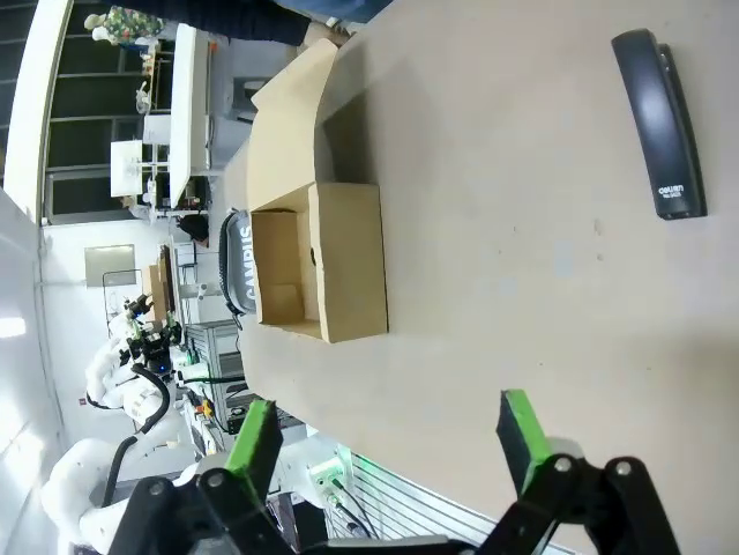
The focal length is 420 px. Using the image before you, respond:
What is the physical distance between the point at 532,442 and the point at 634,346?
20.7 cm

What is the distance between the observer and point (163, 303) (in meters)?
2.29

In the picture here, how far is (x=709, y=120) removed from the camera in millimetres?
187

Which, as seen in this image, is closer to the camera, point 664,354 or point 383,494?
point 664,354

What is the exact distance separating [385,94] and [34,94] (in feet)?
20.65

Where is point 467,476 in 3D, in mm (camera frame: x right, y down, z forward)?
(105, 208, 409)

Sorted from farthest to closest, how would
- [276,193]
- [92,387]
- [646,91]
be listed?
[92,387], [276,193], [646,91]

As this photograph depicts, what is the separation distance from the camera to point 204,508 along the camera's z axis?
3.50 inches

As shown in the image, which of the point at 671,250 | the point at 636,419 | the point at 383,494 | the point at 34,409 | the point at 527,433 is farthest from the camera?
the point at 34,409

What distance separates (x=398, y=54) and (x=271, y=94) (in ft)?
0.78

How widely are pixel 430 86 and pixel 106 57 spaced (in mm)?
6546

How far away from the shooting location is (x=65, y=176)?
454.7cm

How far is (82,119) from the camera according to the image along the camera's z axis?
4553mm

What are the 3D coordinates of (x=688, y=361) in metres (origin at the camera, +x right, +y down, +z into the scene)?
(0.214, 0.052, 0.219)

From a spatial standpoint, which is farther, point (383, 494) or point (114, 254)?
point (114, 254)

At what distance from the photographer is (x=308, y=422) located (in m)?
0.75

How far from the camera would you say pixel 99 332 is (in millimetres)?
4870

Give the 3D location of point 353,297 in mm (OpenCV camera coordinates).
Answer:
(-19, 15, 476)

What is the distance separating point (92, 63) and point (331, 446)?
643.4cm

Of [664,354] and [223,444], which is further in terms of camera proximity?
[223,444]

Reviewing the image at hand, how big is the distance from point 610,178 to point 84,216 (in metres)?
6.17

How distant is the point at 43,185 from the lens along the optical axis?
4.36 m

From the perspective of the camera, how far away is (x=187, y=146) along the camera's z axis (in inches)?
61.89
